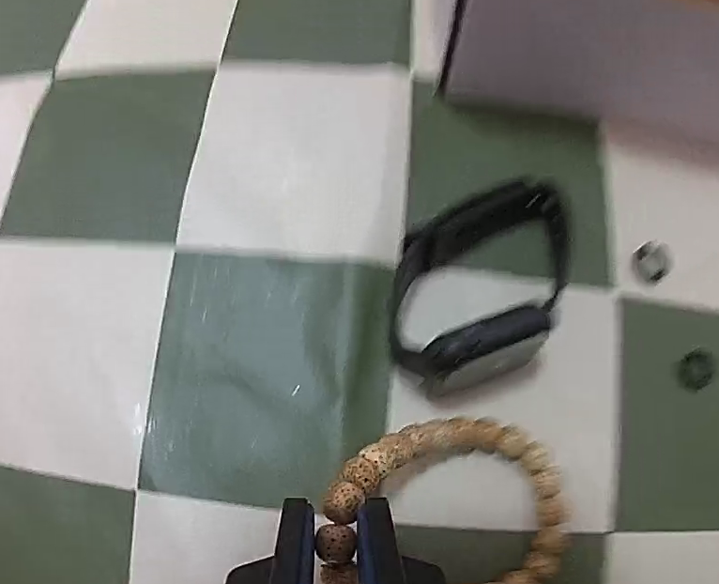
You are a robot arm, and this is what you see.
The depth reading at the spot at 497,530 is 6.4 inches.
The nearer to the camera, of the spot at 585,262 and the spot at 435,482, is the spot at 435,482.
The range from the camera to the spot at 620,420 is 6.9 inches.
